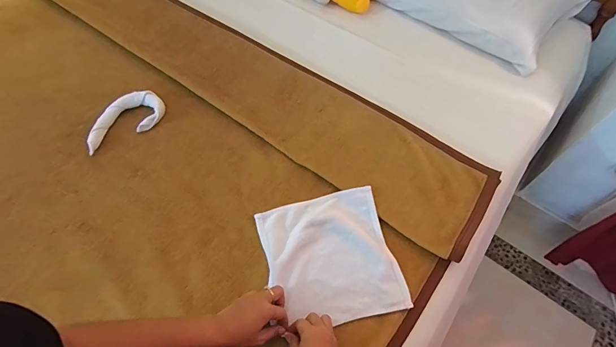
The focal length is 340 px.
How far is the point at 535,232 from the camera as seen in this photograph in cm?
127.3

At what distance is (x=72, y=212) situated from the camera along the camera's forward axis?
690 mm

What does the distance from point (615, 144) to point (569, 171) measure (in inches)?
5.94

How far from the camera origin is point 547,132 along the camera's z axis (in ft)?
3.666

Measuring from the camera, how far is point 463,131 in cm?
89.2

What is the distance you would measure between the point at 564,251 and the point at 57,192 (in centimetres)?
145.4

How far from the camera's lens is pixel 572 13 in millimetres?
1122

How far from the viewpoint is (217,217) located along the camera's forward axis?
0.682 metres

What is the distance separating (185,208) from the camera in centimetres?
69.0

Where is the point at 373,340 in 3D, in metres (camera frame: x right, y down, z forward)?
(0.109, 0.280, 0.576)

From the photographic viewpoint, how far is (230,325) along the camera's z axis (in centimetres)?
50.0

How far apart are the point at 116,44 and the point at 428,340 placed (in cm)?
106.7

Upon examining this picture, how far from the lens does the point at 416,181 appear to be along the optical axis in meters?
0.737

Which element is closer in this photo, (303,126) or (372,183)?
(372,183)

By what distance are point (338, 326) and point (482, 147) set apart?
572mm

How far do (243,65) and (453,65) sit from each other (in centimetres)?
60.5

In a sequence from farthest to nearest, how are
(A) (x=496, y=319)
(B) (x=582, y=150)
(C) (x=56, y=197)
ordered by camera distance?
(A) (x=496, y=319)
(B) (x=582, y=150)
(C) (x=56, y=197)

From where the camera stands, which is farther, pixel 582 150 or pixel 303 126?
pixel 582 150

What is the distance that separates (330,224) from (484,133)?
49.8cm

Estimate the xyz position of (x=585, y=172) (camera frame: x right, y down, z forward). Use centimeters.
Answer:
(87.2, -0.3, 108.0)

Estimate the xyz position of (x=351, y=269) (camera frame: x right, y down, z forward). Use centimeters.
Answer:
(8.0, 17.9, 63.7)

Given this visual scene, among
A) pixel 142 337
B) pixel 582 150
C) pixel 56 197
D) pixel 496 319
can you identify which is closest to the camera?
pixel 142 337
